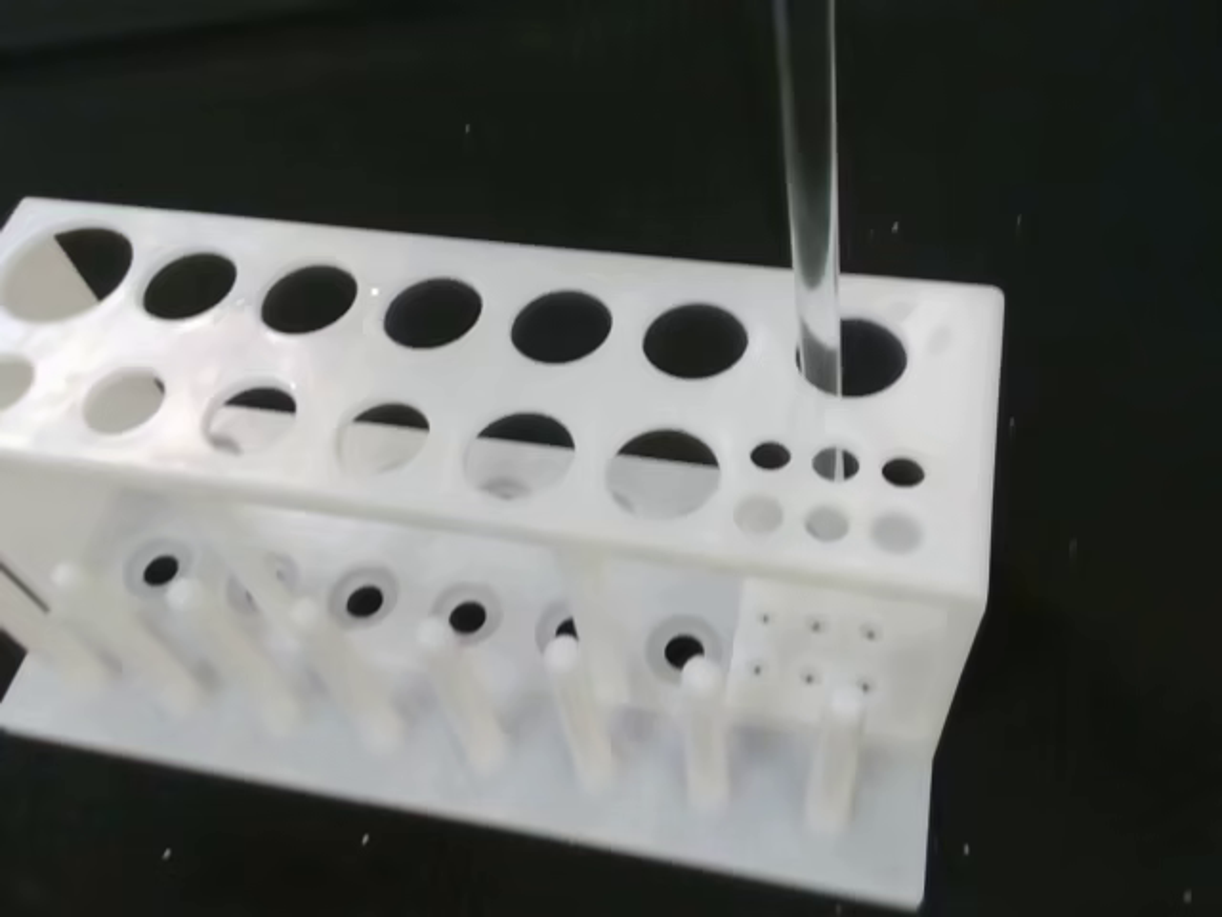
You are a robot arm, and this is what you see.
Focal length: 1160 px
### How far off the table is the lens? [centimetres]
27.3

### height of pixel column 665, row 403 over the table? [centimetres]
8.9

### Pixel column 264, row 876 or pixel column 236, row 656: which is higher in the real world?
pixel column 236, row 656

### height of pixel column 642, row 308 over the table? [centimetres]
8.9

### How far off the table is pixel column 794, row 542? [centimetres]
8.9

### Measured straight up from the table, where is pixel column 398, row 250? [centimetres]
8.8

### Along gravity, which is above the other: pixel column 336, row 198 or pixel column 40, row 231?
pixel column 40, row 231

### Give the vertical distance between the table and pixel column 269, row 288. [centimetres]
8.8

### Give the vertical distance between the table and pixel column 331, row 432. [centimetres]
8.8

